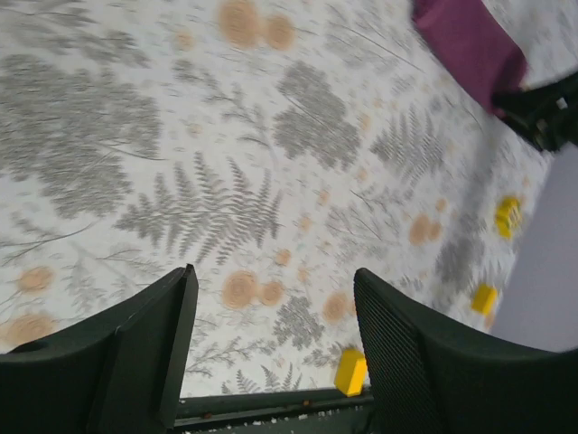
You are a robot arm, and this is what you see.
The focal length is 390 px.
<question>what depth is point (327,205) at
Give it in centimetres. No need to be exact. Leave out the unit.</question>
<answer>43</answer>
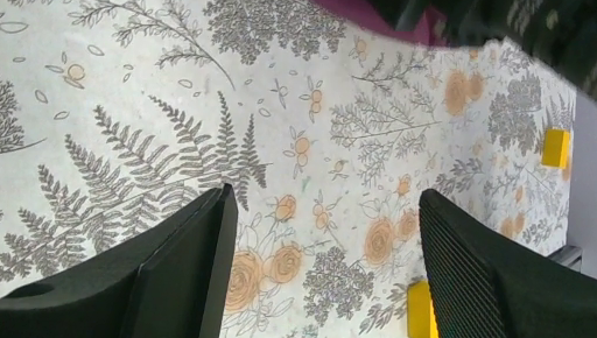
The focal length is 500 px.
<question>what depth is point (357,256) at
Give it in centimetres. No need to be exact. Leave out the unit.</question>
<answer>41</answer>
